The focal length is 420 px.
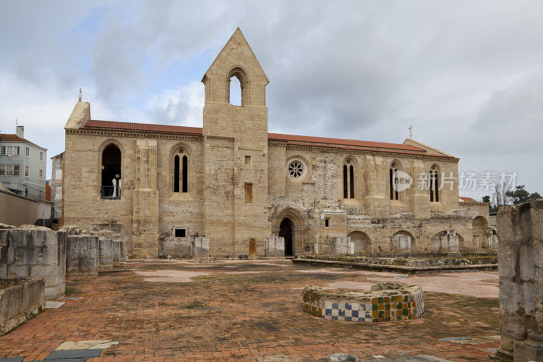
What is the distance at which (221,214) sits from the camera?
107ft

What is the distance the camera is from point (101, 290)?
34.6 ft

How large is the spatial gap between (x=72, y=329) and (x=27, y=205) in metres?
36.7

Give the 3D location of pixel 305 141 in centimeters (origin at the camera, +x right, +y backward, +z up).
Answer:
(309, -3847, 362)

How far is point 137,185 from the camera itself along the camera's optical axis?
3144 centimetres

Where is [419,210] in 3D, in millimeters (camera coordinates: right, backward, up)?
(14202, -40250, -2873)

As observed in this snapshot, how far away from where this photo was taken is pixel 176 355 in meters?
4.92

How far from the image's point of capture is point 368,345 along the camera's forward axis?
213 inches

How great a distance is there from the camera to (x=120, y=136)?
3234 cm

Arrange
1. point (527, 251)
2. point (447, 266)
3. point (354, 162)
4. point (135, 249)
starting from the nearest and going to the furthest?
point (527, 251) → point (447, 266) → point (135, 249) → point (354, 162)

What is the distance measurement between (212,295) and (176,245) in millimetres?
22975

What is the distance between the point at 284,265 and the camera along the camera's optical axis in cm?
2291

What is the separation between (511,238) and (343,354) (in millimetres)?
2250

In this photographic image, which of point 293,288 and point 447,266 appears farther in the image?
point 447,266

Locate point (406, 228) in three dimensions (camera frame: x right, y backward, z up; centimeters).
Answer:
(1277, -3947, -448)

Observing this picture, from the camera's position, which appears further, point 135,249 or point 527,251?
point 135,249

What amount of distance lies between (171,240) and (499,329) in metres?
28.1

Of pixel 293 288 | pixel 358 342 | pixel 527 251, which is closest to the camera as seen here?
pixel 527 251

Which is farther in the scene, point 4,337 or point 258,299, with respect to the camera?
point 258,299

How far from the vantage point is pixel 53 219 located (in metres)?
40.1

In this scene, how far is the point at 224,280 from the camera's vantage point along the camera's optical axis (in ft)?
44.8

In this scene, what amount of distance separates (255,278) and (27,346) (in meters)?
9.61

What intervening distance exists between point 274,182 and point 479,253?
649 inches
